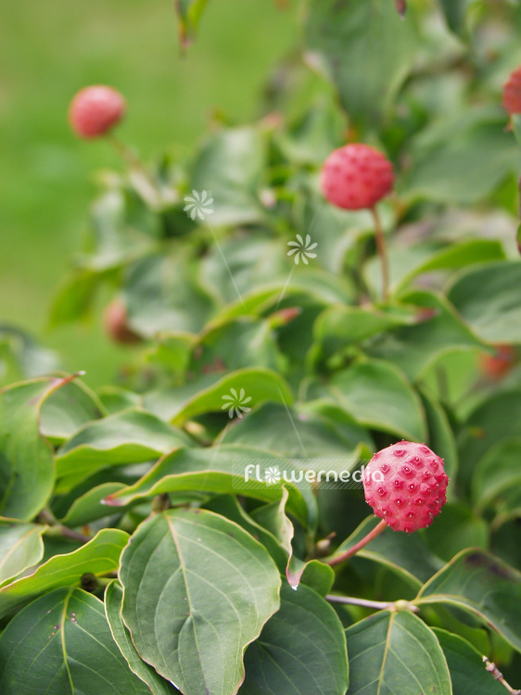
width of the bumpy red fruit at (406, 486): 2.0 cm
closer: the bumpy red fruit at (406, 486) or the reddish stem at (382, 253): the bumpy red fruit
